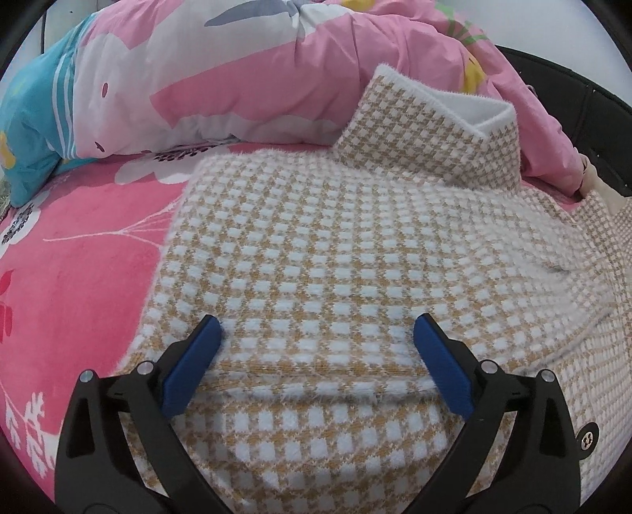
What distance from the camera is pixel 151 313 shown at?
94 mm

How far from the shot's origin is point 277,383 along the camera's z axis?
0.280 ft

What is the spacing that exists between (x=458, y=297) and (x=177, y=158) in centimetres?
33.7

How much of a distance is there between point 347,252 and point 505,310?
10.3 cm

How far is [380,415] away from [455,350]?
0.129 ft

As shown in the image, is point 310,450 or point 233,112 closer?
point 310,450

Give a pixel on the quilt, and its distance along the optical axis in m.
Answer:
[221,79], 0.187 m

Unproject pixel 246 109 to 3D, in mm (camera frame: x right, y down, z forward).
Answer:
(-78, -156, 225)

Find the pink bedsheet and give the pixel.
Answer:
(78, 269)

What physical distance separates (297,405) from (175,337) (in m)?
0.062

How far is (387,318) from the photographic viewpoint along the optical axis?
113 mm

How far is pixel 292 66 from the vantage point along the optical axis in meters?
0.183

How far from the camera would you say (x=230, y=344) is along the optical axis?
100 millimetres

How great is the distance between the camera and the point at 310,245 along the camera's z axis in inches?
5.69

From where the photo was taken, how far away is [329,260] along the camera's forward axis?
137mm

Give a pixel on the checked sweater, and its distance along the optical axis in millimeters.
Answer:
(316, 245), 145 millimeters

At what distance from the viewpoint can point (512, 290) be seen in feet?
0.377

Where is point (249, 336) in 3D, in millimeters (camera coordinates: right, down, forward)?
(-31, 38, 103)

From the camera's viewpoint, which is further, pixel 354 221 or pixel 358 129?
pixel 358 129

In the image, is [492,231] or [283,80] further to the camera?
[283,80]
